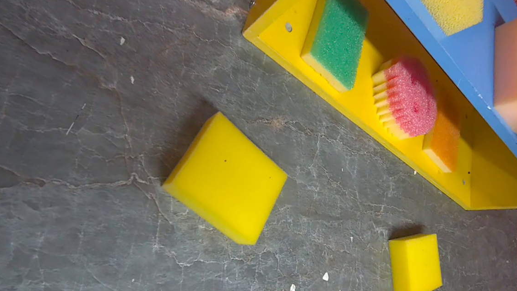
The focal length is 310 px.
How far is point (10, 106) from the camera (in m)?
0.199
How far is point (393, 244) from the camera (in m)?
0.420
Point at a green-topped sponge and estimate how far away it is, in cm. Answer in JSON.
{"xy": [334, 39], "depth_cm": 35.6}
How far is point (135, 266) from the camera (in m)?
0.232
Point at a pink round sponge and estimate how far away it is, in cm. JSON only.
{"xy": [405, 100], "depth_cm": 40.0}
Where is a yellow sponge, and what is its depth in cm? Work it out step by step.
Location: (225, 178)
Edge pixels: (189, 149), (271, 209)
Size in pixels = √((271 − 189)² + (209 − 149)²) = 102 px
True size ≈ 8.6 cm
Distance = focal length × true size / size in pixels = 310 × 8.6 / 102 = 26.1 cm
